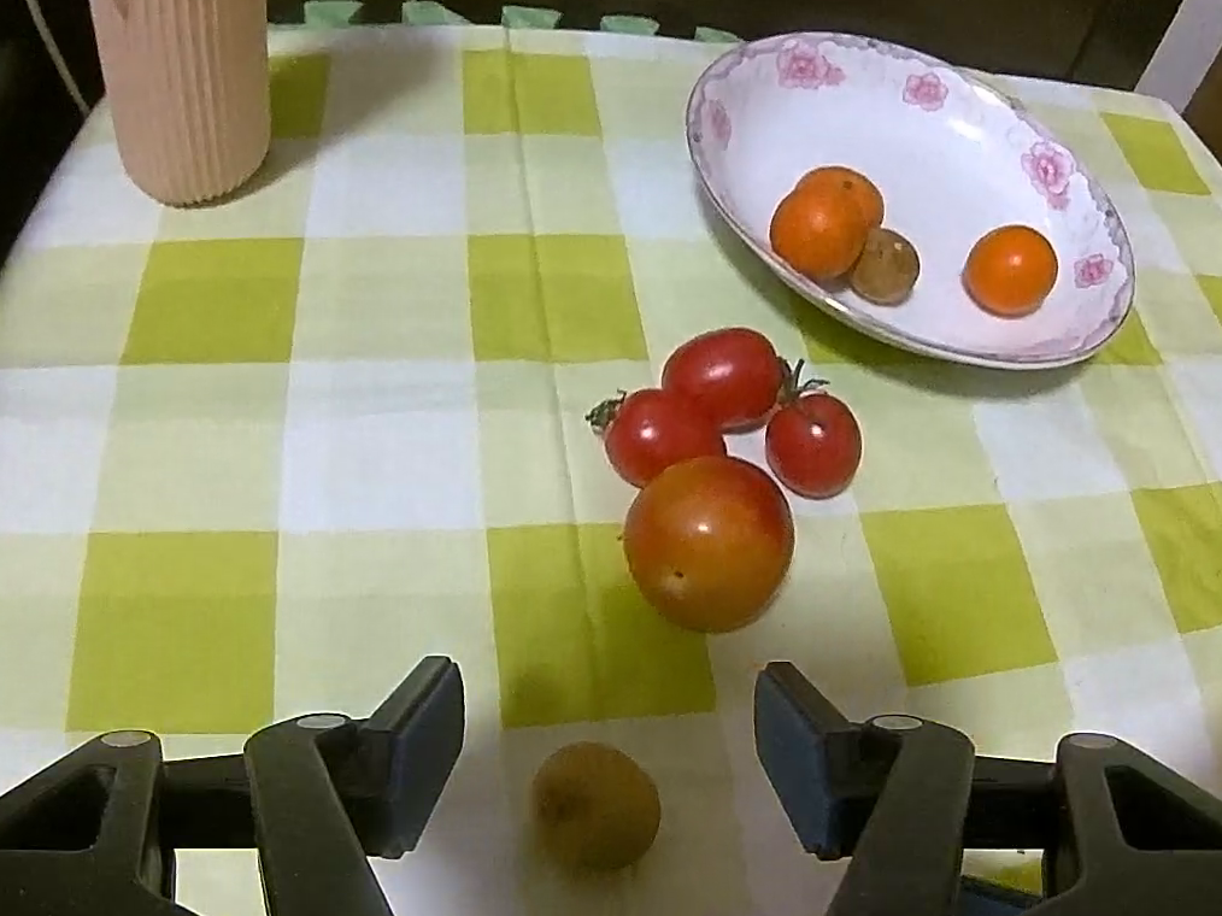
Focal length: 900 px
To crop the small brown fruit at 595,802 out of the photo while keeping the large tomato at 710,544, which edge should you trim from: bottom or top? Bottom
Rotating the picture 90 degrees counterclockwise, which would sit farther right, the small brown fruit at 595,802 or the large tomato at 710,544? The small brown fruit
